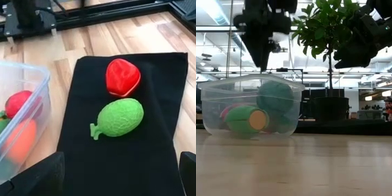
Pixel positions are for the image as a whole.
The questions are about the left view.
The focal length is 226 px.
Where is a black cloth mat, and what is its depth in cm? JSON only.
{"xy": [120, 168], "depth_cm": 28.8}
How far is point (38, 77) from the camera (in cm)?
31.9
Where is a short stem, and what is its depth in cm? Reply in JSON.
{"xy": [96, 131], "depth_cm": 31.8}
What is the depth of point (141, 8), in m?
0.585
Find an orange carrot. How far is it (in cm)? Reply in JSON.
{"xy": [23, 141], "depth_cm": 28.9}
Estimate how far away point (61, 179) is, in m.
0.100
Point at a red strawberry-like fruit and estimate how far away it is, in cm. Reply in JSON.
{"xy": [122, 75], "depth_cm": 35.9}
